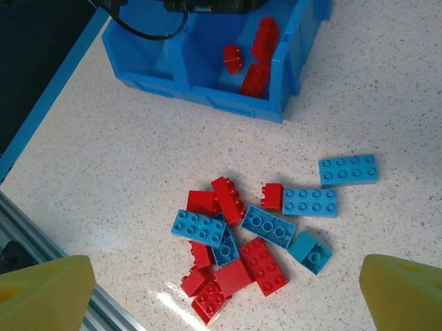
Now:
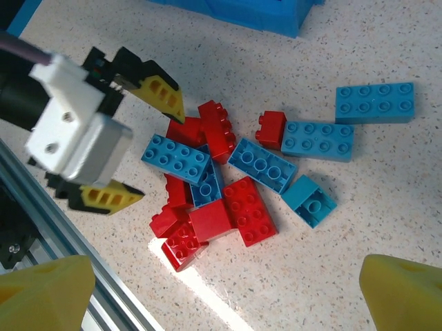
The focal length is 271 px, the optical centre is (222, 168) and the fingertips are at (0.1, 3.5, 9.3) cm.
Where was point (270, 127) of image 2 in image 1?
[272, 196]
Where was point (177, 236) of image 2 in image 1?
[205, 293]
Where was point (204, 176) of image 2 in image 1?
[222, 239]
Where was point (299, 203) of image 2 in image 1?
[303, 256]
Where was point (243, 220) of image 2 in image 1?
[260, 274]
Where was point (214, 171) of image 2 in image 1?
[230, 234]
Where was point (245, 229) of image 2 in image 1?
[262, 282]
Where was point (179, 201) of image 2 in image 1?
[204, 263]
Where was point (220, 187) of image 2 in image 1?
[237, 248]
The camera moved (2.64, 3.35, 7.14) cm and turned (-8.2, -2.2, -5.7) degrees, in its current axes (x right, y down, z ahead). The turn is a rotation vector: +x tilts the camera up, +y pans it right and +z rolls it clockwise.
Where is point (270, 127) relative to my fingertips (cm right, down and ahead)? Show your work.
In image 1: (272, 196)
Lens distortion: small
Without the rotation = (272, 196) rotated by (8.2, 2.2, 5.7) degrees = (281, 163)
Parallax in y = 163 - 127 = 36 px
Pixels from centre = 163 - 168 = -5 px
Depth = (focal length * move down - pixels from centre * move ahead) / parallax = (271 * 3.35 - (-5) * 7.14) / 36 = (907.85 - (-35.7)) / 36 = 943.55 / 36 = 26.2 cm
Right of the camera = (x - centre x) * depth / focal length = (270 - 222) * 26.2 / 271 = 4.6 cm
Down from the camera = (y - centre y) * depth / focal length = (127 - 168) * 26.2 / 271 = -4.0 cm
Offset = (right, down, depth) - fingertips = (4.6, -4.0, 26.2) - (0.1, 3.5, 9.3) = (4.5, -7.5, 16.9) cm
Between the fingers? no
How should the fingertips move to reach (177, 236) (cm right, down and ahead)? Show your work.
In image 1: (205, 293)
Lens distortion: small
Without the rotation = (205, 293) rotated by (8.2, 2.2, 5.7) degrees = (206, 247)
Parallax in x = 206 - 177 = 29 px
Pixels from centre = 206 - 222 = -16 px
Depth = (focal length * move right - pixels from centre * move ahead) / parallax = (271 * 2.64 - (-16) * 7.14) / 29 = (715.44 - (-114.24)) / 29 = 829.68 / 29 = 28.6 cm
Right of the camera = (x - centre x) * depth / focal length = (177 - 222) * 28.6 / 271 = -4.7 cm
Down from the camera = (y - centre y) * depth / focal length = (236 - 168) * 28.6 / 271 = 7.2 cm
Offset = (right, down, depth) - fingertips = (-4.7, 7.2, 28.6) - (0.1, 3.5, 9.3) = (-4.8, 3.7, 19.3) cm
Between the fingers? no
